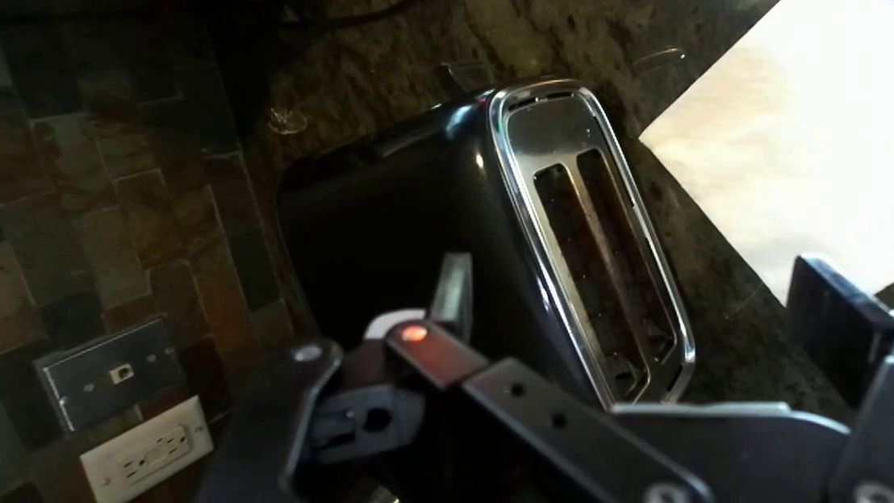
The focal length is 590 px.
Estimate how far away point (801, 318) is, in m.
0.152
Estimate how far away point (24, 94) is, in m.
0.555
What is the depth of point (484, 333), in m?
0.316
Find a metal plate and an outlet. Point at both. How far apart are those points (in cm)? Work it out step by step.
Metal plate: pixel (99, 376), depth ≈ 61.4 cm
Outlet: pixel (142, 457), depth ≈ 64.6 cm
Offset across the image ≈ 10.0 cm
Depth offset = 64.6 - 61.4 = 3.2 cm
Straight-line distance = √(offset across the image² + depth offset²) = √(10.0² + 3.2²) = 10.5 cm
